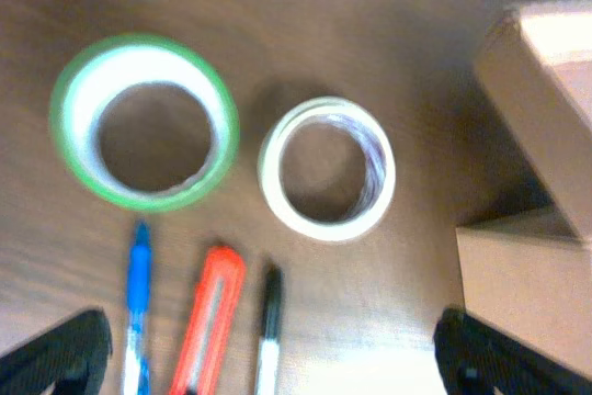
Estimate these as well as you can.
- Check whether the width of the pale tape roll at <333, 111> is under 0.2 m.
- Yes.
- How far is the pale tape roll at <333, 111> to the green tape roll at <128, 60>?
- Approximately 0.134 m.
